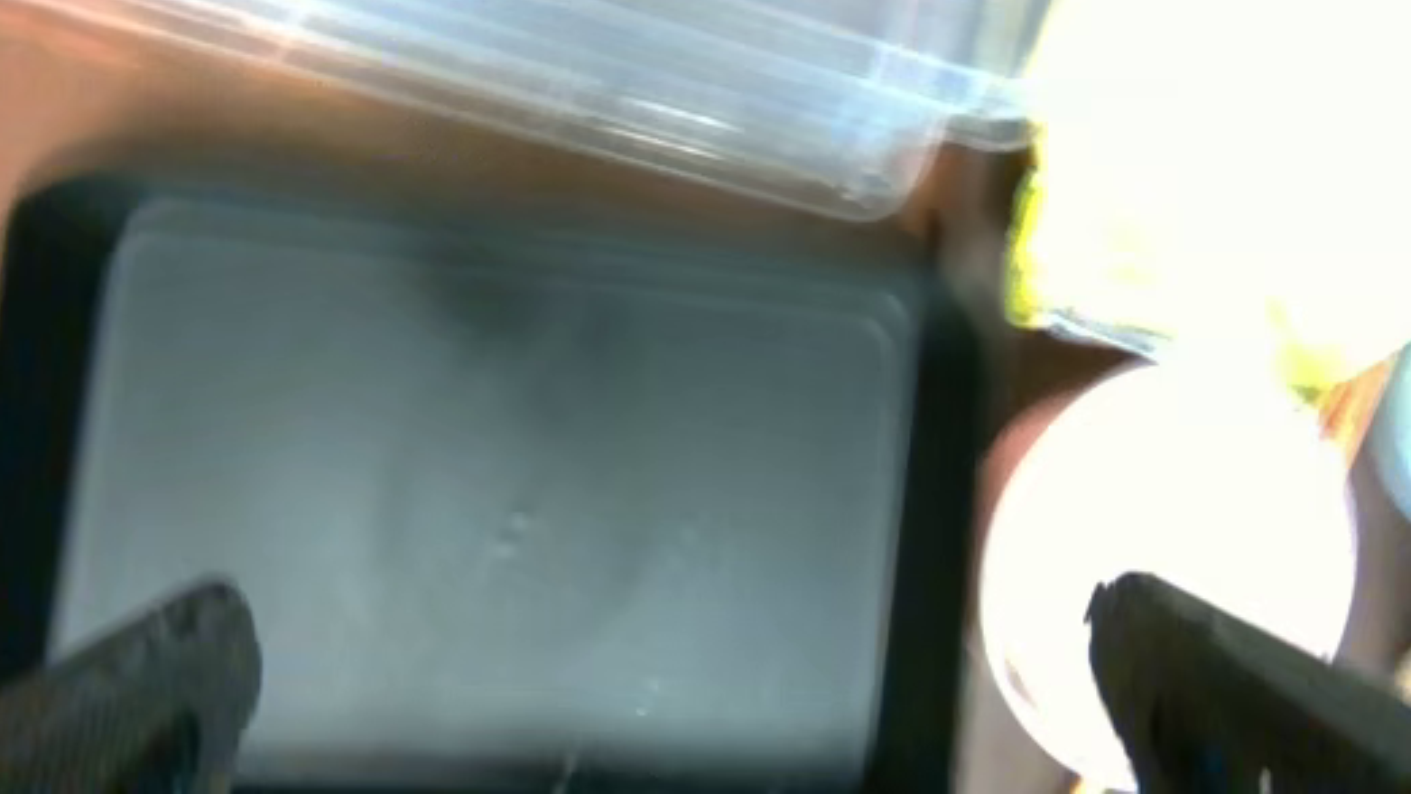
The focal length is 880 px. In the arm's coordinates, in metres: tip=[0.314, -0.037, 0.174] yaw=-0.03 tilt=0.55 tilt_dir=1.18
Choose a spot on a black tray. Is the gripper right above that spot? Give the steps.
Black tray: at (559, 456)
Spot straight below the gripper: (533, 449)
Error right in the image: about 0.008 m
Error up in the image: about -0.003 m
Image right, in the arm's axes = (cos(yaw), sin(yaw)) = (cos(-0.03), sin(-0.03)) = (1.000, -0.030)
Image up, in the arm's axes = (-sin(yaw), cos(yaw)) = (0.030, 1.000)
Move = error right * image right + error up * image up = 0.008 * (1.000, -0.030) + (-0.003) * (0.030, 1.000) = (0.008, -0.003) m
Target = tip + move = (0.314, -0.037) + (0.008, -0.003) = (0.322, -0.040) m
Distance to move = sqrt(0.008^2 + (-0.003)^2) = 0.009 m
Lined up (within 0.02 m)? 0.009 < 0.02, so yes
